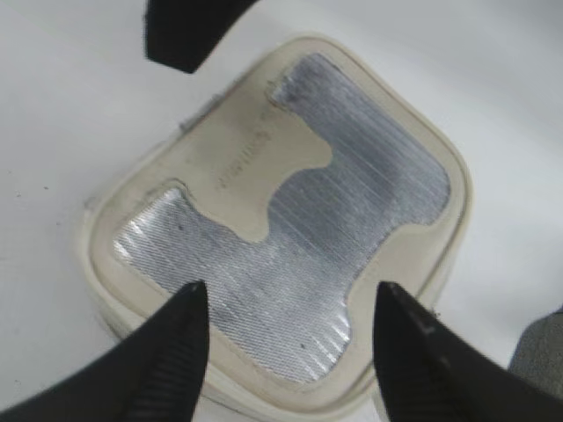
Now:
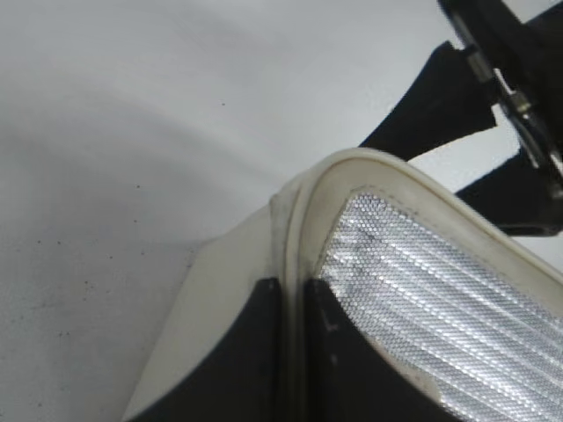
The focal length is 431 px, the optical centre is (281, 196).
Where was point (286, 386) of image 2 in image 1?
moved
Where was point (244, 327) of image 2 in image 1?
on the gripper
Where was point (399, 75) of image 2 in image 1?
[430, 90]
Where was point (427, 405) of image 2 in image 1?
on the gripper
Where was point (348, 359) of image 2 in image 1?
on the gripper
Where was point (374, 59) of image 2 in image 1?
[410, 77]
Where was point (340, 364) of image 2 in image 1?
on the gripper
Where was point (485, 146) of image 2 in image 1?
[503, 153]
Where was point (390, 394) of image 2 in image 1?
on the gripper
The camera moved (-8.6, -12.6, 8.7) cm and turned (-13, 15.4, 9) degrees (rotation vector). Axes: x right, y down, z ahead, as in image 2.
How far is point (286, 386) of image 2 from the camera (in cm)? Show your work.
In image 1: it moved, so can't triangulate
Estimated depth ≈ 9.8 cm
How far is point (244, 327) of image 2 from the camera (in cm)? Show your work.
In image 1: it moves with the camera, so can't triangulate
Estimated depth ≈ 9.1 cm
